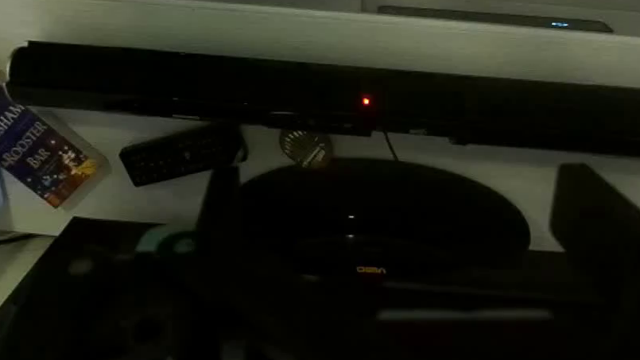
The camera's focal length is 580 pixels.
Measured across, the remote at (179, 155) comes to 2.4 inches.
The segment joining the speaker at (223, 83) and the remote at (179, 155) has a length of 6.2 inches.
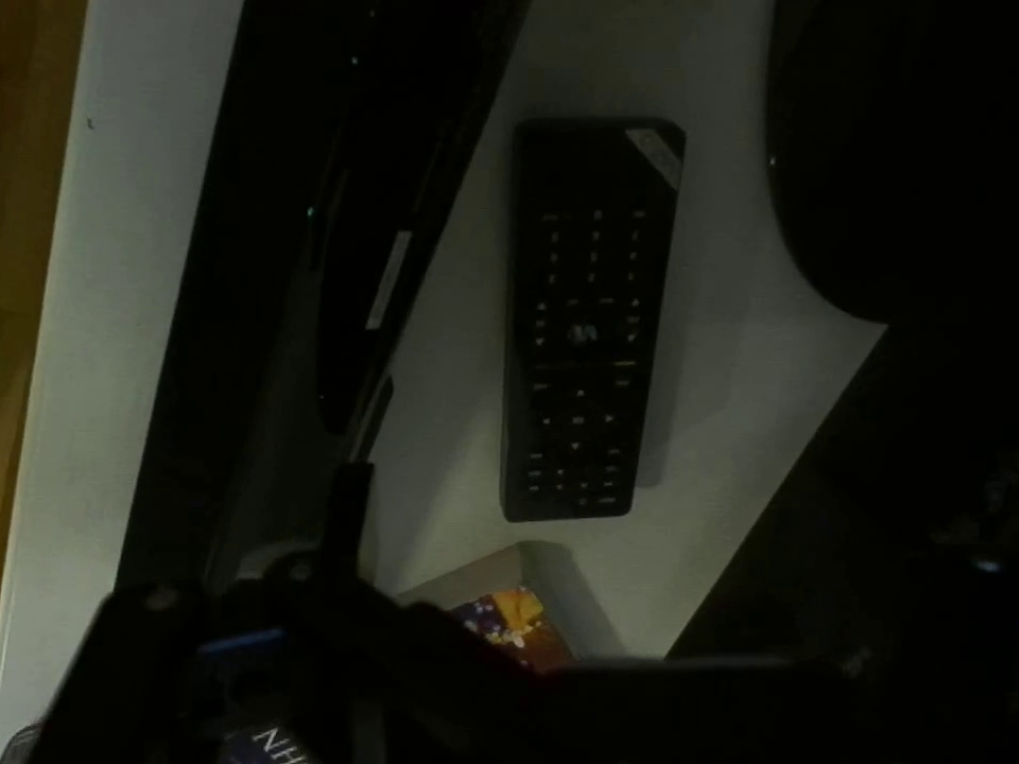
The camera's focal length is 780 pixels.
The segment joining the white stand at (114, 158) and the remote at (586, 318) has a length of 6.6 inches.
